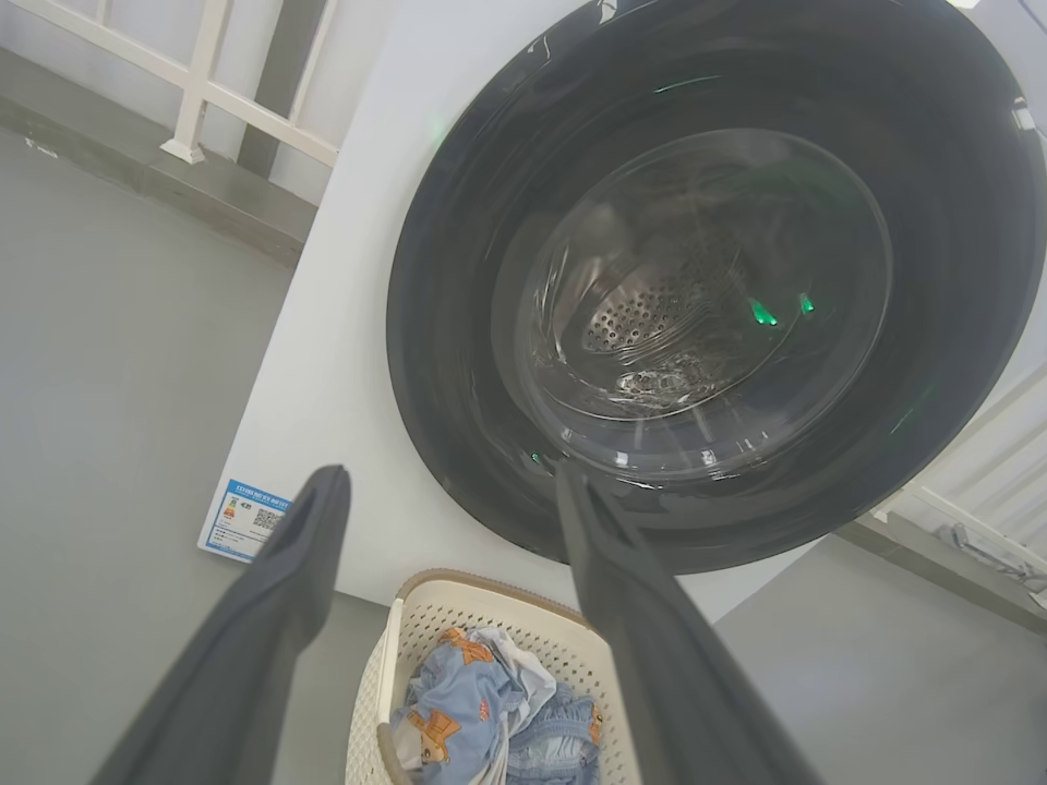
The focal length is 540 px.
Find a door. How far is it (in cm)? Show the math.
Position in the image: (446, 326)
Edge pixels: (389, 287), (1036, 287)
Size in the image = 1036 - 389 = 647 px
True size ~ 46.1 cm
Distance from the camera = focal length * true size / size in the image = 540 * 46.1 / 647 = 38.5 cm
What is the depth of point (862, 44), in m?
0.288
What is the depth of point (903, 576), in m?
1.690
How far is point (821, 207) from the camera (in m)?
0.381
